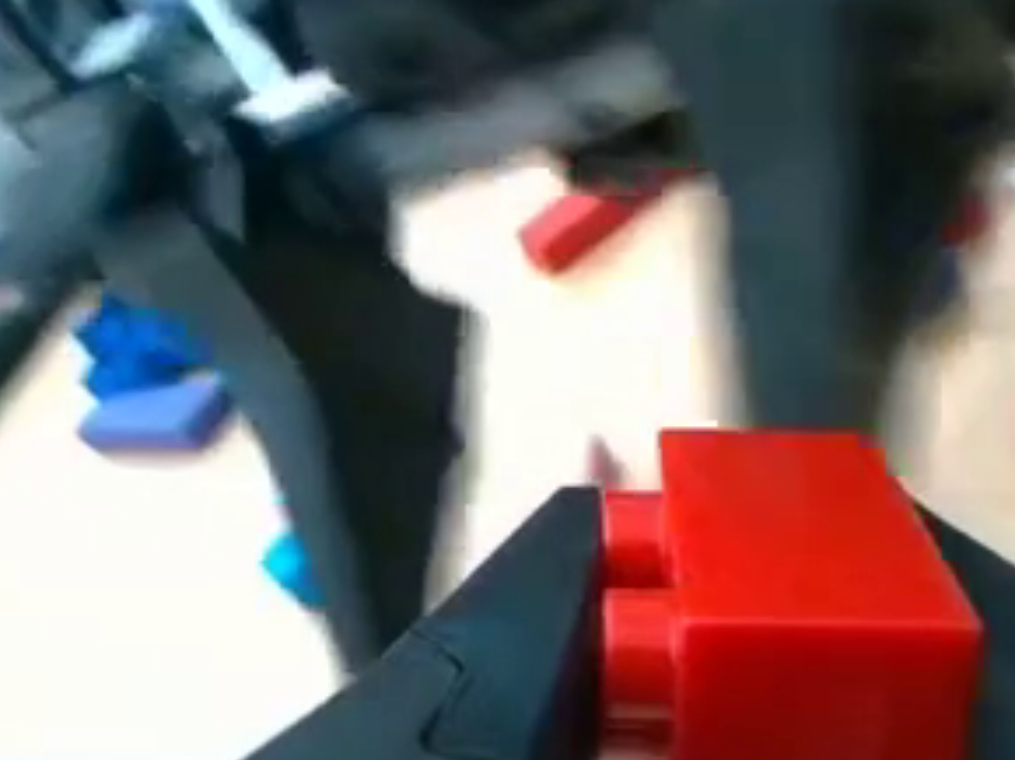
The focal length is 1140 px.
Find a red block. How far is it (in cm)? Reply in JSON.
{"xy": [796, 635], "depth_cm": 7.0}
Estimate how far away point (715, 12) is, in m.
0.128
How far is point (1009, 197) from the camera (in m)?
0.370
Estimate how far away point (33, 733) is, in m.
0.367
